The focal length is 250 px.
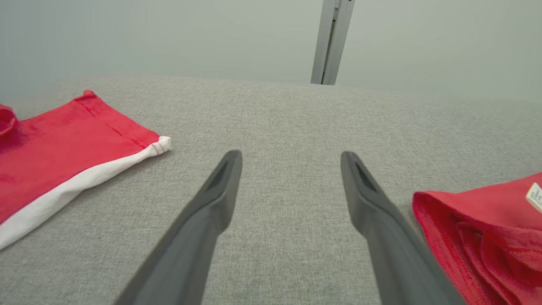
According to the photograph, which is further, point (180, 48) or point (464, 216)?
point (180, 48)

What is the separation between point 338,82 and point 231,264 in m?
0.672

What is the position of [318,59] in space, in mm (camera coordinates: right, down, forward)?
(137, -266, 690)

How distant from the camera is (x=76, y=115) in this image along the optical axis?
0.916 ft

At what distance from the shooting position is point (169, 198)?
0.205 m

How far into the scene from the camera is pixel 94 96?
0.290 meters

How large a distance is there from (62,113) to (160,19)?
0.453 m

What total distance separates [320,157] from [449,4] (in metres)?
0.659

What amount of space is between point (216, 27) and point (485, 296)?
697 mm

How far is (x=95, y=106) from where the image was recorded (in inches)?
11.39

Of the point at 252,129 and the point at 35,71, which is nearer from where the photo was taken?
the point at 252,129

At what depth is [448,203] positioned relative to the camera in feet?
0.570

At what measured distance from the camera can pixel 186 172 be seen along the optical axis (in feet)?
0.741

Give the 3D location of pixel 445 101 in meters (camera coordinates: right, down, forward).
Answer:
(0.300, -0.088, 0.402)

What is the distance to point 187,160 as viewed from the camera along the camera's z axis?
0.781 ft

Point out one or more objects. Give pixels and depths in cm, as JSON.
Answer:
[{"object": "pale upright post", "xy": [333, 27], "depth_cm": 64.1}, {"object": "garment", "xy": [505, 255], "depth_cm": 15.3}]

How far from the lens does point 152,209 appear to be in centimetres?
19.7
